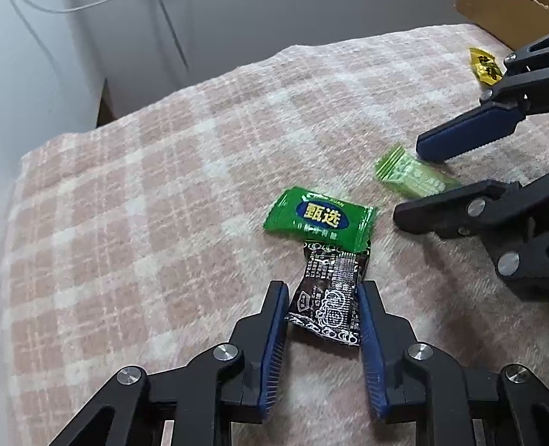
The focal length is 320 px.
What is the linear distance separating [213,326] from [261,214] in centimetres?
5.4

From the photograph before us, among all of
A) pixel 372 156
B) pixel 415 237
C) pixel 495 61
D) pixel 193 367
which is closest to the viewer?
pixel 193 367

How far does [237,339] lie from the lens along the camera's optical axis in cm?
9.3

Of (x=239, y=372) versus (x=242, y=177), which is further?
(x=242, y=177)

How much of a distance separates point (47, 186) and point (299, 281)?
0.574 feet

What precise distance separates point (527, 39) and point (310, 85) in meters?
0.20

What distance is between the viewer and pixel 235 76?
0.21m

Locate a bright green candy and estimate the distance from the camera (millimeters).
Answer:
[321, 218], 132 millimeters

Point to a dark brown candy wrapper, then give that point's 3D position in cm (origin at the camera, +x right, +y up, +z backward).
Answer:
(329,299), at (2.0, -2.9, -11.7)

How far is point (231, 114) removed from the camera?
18.6 centimetres

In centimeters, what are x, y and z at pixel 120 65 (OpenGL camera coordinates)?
(-30.5, 28.9, -51.5)

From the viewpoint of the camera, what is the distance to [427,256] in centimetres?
12.5

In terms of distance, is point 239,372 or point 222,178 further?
point 222,178

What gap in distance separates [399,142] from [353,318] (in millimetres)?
98

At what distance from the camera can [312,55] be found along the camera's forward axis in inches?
8.23

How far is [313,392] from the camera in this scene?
0.10 meters

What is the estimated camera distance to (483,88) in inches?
6.92

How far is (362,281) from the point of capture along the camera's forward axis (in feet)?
0.38

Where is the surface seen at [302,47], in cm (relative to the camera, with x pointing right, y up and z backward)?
(1.8, 13.3, -21.9)
